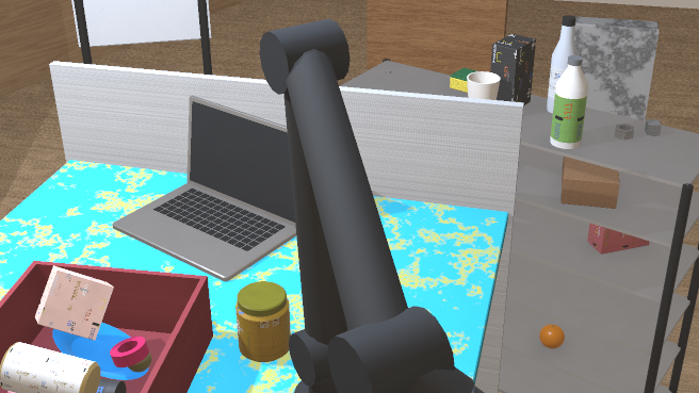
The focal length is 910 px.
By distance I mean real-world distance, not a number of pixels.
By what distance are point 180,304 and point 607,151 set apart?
102.9cm

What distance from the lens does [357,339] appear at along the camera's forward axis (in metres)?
0.79

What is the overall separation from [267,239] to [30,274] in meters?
0.46

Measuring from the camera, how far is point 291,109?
1.13 metres

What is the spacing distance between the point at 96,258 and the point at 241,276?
290mm

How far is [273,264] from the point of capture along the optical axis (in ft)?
5.58

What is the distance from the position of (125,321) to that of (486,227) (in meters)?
0.72

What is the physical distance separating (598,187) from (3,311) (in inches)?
51.00

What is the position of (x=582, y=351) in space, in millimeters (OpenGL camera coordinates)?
(585, -391, -2319)

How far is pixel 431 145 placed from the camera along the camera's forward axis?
1833 millimetres

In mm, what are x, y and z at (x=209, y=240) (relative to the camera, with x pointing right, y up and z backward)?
(-271, -84, -1753)

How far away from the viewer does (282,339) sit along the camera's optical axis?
1.45m

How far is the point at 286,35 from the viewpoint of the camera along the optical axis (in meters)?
1.08

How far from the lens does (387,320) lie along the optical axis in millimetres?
819

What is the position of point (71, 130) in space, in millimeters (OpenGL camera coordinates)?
(-629, 150, -2041)

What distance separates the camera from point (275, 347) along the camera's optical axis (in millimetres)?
1442

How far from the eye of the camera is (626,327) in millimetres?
2171
